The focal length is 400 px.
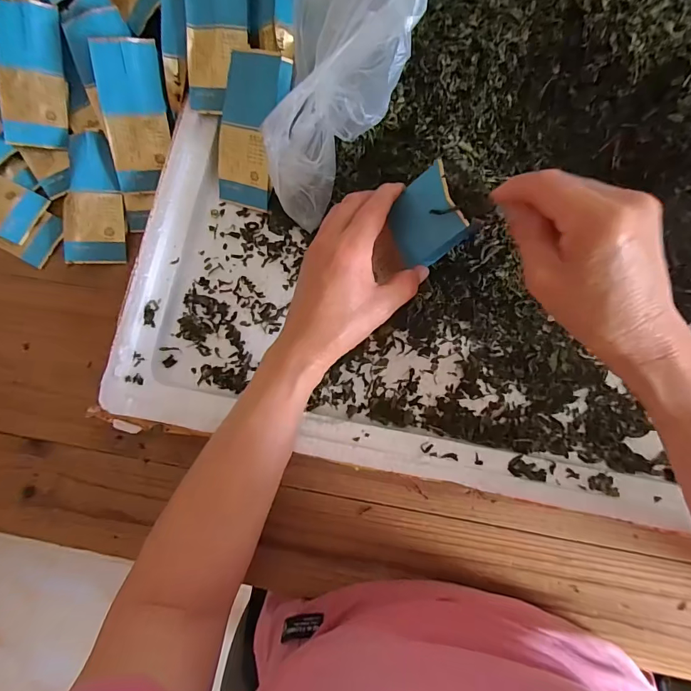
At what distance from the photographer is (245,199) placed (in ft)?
1.224

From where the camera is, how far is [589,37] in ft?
0.885

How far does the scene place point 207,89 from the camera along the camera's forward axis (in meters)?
0.355

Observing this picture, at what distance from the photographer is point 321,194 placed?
0.329m

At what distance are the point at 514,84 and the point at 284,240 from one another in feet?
0.764

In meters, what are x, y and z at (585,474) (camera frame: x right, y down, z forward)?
(0.182, 0.097, 0.306)

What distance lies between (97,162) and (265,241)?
0.183 metres

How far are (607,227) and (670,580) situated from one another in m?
0.320

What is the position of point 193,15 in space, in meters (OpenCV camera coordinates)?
(-0.135, -0.293, 0.336)

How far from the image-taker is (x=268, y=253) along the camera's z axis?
36.9 centimetres

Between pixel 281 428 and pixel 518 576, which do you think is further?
pixel 518 576

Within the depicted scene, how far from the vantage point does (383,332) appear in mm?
350

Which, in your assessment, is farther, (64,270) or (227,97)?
(64,270)

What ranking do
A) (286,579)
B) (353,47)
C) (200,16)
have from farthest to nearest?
(286,579), (200,16), (353,47)

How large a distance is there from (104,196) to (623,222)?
1.385ft

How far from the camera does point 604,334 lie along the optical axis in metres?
0.208

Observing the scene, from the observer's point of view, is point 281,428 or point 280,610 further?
point 280,610

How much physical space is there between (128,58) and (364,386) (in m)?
0.358

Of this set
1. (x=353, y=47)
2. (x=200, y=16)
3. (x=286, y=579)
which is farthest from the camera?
(x=286, y=579)

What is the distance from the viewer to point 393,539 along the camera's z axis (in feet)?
1.149

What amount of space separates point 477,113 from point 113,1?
1.227 ft

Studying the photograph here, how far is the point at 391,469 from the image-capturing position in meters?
0.312

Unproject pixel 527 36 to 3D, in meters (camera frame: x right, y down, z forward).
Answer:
(0.135, -0.231, 0.281)
